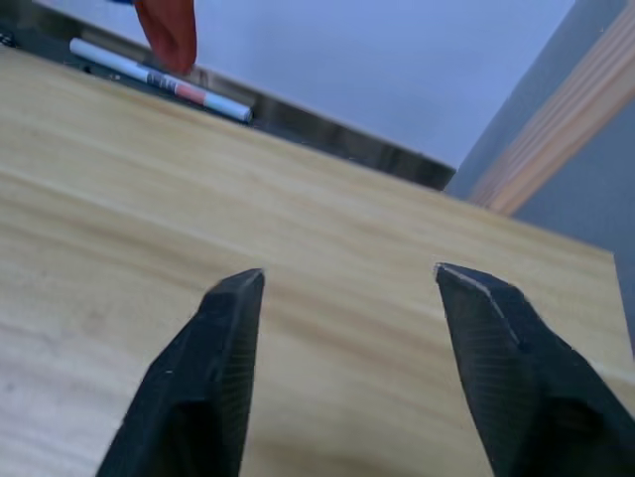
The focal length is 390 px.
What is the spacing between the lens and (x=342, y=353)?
211 mm

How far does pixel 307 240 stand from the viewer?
258 mm

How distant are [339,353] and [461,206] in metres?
0.169

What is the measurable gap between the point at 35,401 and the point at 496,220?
314mm

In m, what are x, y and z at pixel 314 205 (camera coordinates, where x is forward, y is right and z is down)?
(0.278, -0.003, -0.023)

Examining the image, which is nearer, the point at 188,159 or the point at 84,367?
the point at 84,367

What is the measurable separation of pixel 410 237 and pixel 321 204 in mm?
68

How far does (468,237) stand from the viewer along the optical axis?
293 mm

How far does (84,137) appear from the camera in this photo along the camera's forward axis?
26.9 centimetres

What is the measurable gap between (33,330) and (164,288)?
0.062m

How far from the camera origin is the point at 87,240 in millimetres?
220

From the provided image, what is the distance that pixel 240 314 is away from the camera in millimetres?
75

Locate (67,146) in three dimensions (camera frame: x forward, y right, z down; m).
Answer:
(0.261, -0.171, -0.062)

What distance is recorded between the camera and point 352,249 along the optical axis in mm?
262

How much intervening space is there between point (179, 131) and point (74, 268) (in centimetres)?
13.2

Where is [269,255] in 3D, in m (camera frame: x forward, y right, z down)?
(0.243, -0.031, 0.012)

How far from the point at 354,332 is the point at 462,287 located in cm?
13.8

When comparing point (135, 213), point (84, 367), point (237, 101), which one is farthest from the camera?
point (237, 101)

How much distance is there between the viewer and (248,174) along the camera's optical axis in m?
0.282

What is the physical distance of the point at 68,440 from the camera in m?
0.162

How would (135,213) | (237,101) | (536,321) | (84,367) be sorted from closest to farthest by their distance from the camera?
(536,321)
(84,367)
(135,213)
(237,101)

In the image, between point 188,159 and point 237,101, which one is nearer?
point 188,159

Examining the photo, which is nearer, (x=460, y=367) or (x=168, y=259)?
(x=460, y=367)
